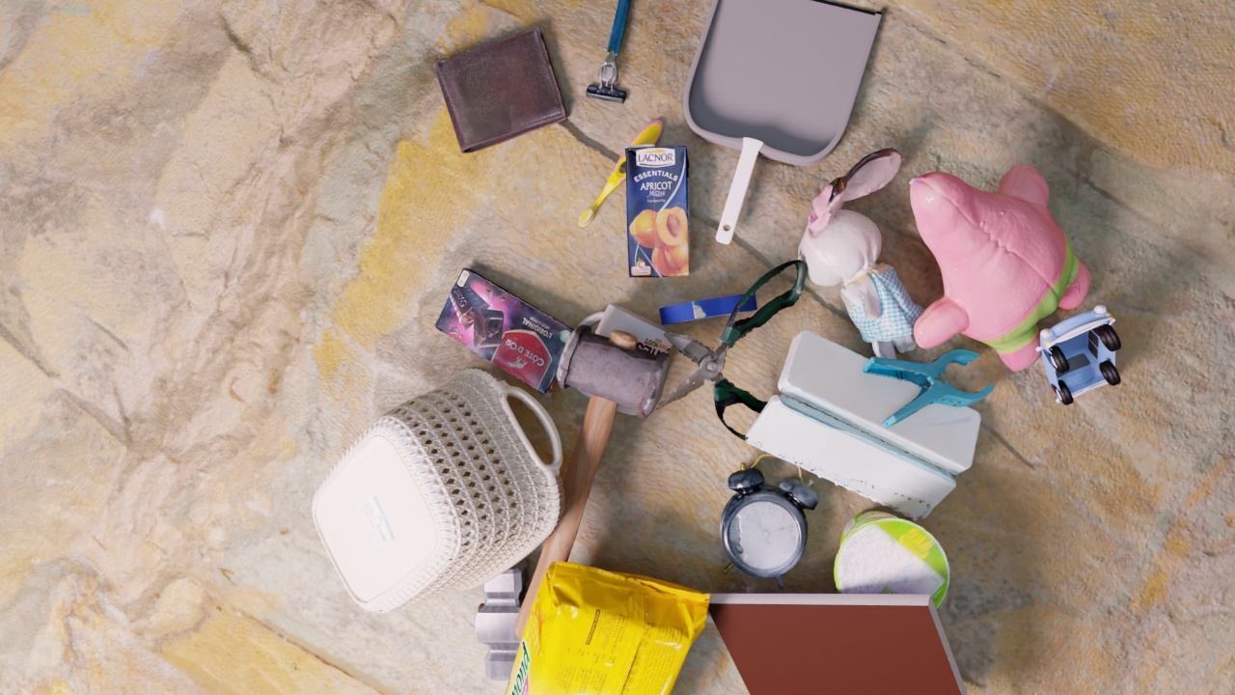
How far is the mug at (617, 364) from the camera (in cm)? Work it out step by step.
Edges: (575, 338), (665, 379)
Actual size across the view ≈ 10.0 cm
Size in the image = sqrt((665 - 575)^2 + (379 - 338)^2) = 99 px
Focal length ≈ 890 px
Depth = focal length * actual size / size in the image = 890 * 10.0 / 99 = 89.9 cm
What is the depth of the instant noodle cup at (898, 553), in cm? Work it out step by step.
Edges: (836, 553), (949, 570)
Actual size across the view ≈ 10.8 cm
Size in the image = sqrt((949 - 836)^2 + (570 - 553)^2) = 114 px
Depth = focal length * actual size / size in the image = 890 * 10.8 / 114 = 84.3 cm
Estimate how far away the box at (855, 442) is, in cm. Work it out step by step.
Edges: (779, 376), (971, 466)
Actual size across the view ≈ 20.3 cm
Size in the image = sqrt((971 - 779)^2 + (466 - 376)^2) = 212 px
Depth = focal length * actual size / size in the image = 890 * 20.3 / 212 = 85.2 cm
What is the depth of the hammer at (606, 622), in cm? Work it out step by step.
Edges: (474, 628), (704, 628)
Actual size across the view ≈ 23.6 cm
Size in the image = 704 - 474 = 230 px
Depth = focal length * actual size / size in the image = 890 * 23.6 / 230 = 91.3 cm
